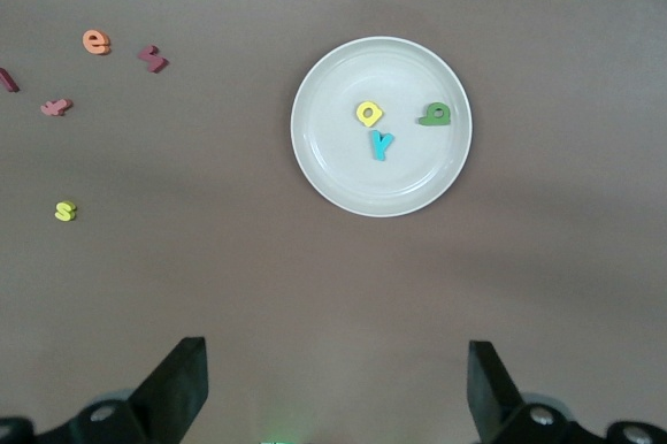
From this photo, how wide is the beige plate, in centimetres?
About 19.9 centimeters.

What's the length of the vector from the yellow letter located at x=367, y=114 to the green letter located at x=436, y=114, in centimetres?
About 7.7 centimeters.

